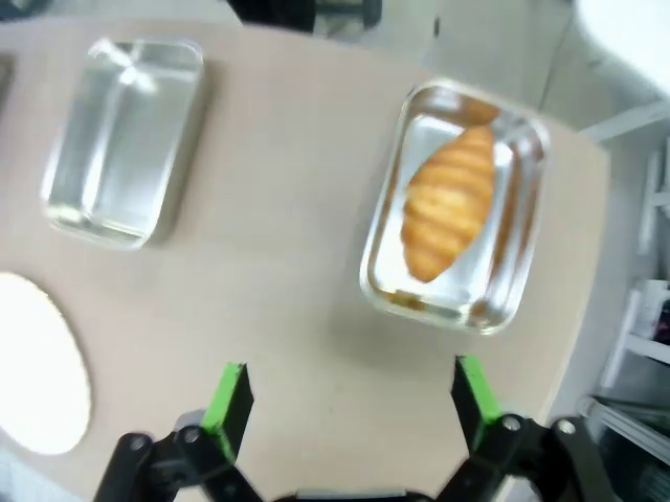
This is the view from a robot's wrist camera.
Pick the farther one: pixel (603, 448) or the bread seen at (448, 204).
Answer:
pixel (603, 448)
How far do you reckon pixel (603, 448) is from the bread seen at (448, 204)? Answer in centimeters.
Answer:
~139.1 cm
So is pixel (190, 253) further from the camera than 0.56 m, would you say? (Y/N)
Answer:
N
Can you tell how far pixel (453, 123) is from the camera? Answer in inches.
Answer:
~12.4 in
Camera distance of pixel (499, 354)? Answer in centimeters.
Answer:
~33.1 cm
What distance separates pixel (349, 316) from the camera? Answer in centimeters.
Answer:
~32.9 cm
